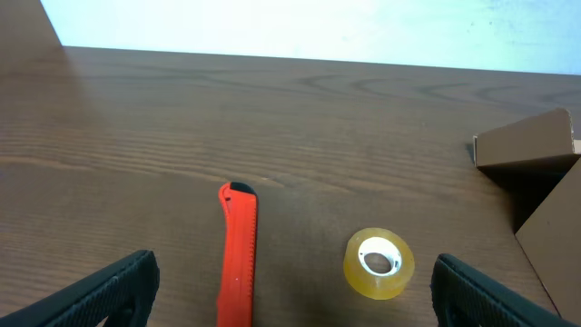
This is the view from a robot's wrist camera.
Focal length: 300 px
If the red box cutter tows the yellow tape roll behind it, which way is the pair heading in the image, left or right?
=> Left
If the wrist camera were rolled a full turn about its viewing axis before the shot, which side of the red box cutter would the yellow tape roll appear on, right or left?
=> Right
